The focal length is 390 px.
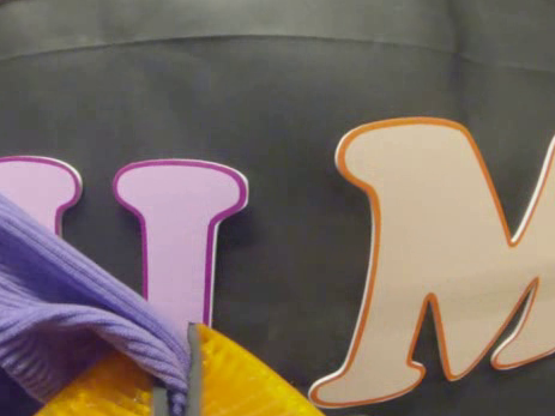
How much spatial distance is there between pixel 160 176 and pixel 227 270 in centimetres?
11.5

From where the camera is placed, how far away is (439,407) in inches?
14.46

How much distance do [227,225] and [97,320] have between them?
244 millimetres

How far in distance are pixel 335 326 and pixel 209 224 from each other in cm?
16.2

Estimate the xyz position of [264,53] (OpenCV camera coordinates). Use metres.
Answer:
(-0.006, -0.162, 0.332)

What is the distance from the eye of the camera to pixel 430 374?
0.35 metres

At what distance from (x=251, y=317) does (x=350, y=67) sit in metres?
0.28

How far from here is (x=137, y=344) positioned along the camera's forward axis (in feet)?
0.32

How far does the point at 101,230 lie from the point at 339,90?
0.27 m

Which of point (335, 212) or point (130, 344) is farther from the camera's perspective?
point (335, 212)

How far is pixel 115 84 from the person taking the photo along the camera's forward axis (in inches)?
13.34

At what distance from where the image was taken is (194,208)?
0.34 m

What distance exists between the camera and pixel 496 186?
328 millimetres

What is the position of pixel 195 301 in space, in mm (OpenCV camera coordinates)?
(-73, 101, 347)

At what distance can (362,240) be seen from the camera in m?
0.33

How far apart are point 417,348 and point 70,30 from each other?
0.54 meters

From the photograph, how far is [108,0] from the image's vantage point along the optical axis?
1.119 feet

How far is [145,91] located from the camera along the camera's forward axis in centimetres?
33.8

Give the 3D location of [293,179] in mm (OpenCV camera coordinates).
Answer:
(14, -28, 336)

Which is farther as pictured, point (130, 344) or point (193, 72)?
point (193, 72)

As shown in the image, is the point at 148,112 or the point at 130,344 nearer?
the point at 130,344
